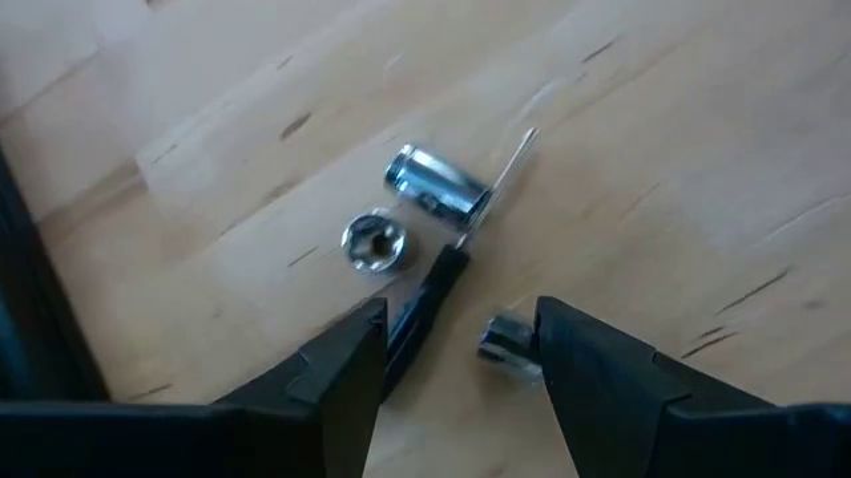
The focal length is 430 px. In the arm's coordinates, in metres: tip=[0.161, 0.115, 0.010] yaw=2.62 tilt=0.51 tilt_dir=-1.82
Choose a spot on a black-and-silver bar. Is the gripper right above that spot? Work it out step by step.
Black-and-silver bar: pixel (432, 299)
Spot straight below the gripper: (472, 315)
Error right in the image ≈ -0.011 m
Error up in the image ≈ 0.004 m
Image right, in the arm's axes = (cos(yaw), sin(yaw)) = (cos(2.62), sin(2.62)) = (-0.867, 0.498)
Image up, in the arm's axes = (-sin(yaw), cos(yaw)) = (-0.498, -0.867)
Move = error right × image right + error up × image up = -0.011 × (-0.867, 0.498) + 0.004 × (-0.498, -0.867) = (0.008, -0.009) m
Target = tip + move = (0.161, 0.115) + (0.008, -0.009) = (0.169, 0.106) m
Length of the move = √(0.008² + (-0.009)²) = 0.012 m
Lined up (within 0.02 m)? 0.012 < 0.02, so yes
